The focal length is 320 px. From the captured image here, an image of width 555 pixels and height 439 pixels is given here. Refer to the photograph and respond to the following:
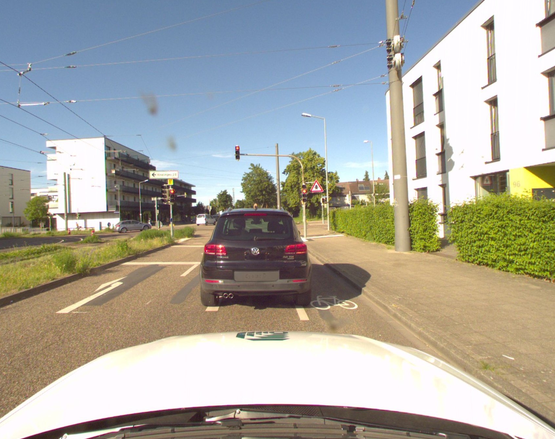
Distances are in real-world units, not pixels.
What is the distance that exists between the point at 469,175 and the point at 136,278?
13126 millimetres

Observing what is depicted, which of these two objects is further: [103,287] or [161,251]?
[161,251]

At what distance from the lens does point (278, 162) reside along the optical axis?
51748 mm

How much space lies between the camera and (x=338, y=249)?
12334mm

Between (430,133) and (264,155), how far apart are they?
29.8 feet

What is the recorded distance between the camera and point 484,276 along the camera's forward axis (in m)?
6.69

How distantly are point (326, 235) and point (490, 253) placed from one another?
12.7m

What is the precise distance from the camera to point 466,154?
534 inches

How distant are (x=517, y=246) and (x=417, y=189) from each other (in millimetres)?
11809

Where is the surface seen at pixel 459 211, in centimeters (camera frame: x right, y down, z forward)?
(461, -21, 844)

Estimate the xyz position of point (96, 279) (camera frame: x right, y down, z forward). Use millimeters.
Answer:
(-4409, 1439, 7449)

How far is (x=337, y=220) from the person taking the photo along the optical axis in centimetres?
2144

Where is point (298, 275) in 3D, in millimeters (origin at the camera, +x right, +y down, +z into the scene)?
(294, 846, 4891)

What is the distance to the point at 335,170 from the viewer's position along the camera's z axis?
2027 inches

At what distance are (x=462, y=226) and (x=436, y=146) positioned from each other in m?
8.70

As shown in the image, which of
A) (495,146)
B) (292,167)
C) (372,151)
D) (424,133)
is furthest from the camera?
(292,167)

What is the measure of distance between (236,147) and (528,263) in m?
15.5

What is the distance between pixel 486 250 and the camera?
781cm

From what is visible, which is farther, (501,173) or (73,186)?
(73,186)

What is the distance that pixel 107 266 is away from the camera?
9.13 metres

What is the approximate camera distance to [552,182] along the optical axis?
10.9m

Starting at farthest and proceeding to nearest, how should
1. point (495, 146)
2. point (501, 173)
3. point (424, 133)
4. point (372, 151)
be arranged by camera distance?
1. point (372, 151)
2. point (424, 133)
3. point (501, 173)
4. point (495, 146)

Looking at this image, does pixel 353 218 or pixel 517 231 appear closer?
pixel 517 231
